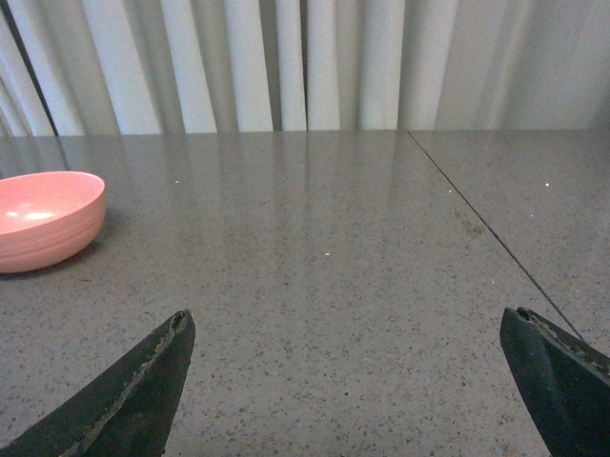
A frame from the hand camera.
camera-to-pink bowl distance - 39 centimetres.
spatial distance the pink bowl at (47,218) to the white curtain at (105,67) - 40 centimetres.
